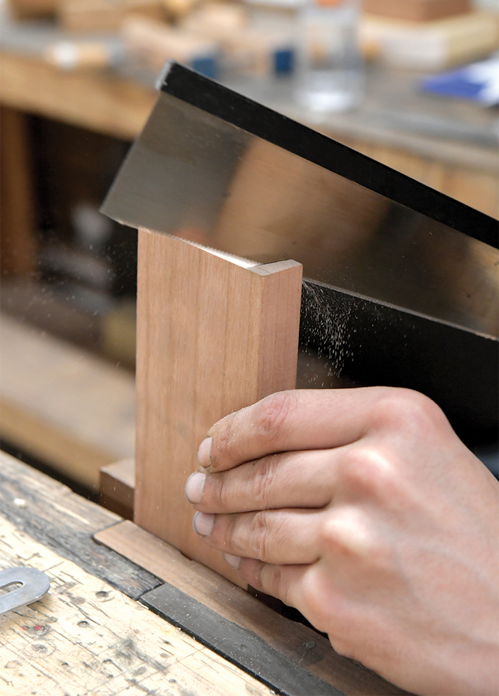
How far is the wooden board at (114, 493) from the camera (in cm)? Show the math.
Edge pixels: (125, 458), (125, 518)
Actual size ≈ 4.6 cm
Apparent size = 518 − 458 = 60 px
Focal length ≈ 760 px
Depth = focal length × actual size / apparent size = 760 × 4.6 / 60 = 58.3 cm
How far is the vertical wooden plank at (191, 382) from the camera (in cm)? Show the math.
Edge pixels: (220, 253), (202, 563)
Actual size ≈ 18.8 cm
Apparent size = √((220 − 202)² + (563 − 253)²) = 311 px
Depth = focal length × actual size / apparent size = 760 × 18.8 / 311 = 45.9 cm
